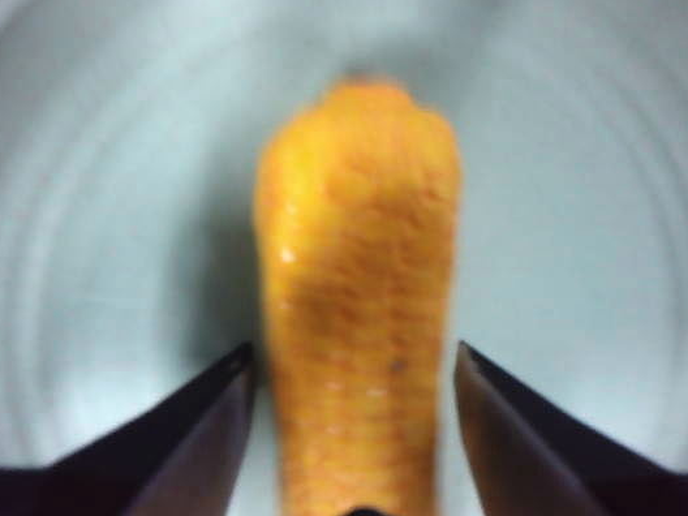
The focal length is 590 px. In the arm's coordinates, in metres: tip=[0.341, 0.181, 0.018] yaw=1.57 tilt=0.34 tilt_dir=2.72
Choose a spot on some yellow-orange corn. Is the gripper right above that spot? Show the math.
Yellow-orange corn: at (360, 325)
Spot straight below the gripper: (355, 357)
Error right in the image ≈ -0.004 m
Error up in the image ≈ 0.013 m
Image right, in the arm's axes = (cos(yaw), sin(yaw)) = (cos(1.57), sin(1.57)) = (0.001, 1.000)
Image up, in the arm's axes = (-sin(yaw), cos(yaw)) = (-1.000, 0.001)
Move = error right * image right + error up * image up = -0.004 * (0.001, 1.000) + 0.013 * (-1.000, 0.001) = (-0.013, -0.004) m
Target = tip + move = (0.341, 0.181) + (-0.013, -0.004) = (0.328, 0.177) m
Length of the move = sqrt((-0.013)^2 + (-0.004)^2) = 0.014 m
Lined up (within 0.02 m)? 0.014 < 0.02, so yes
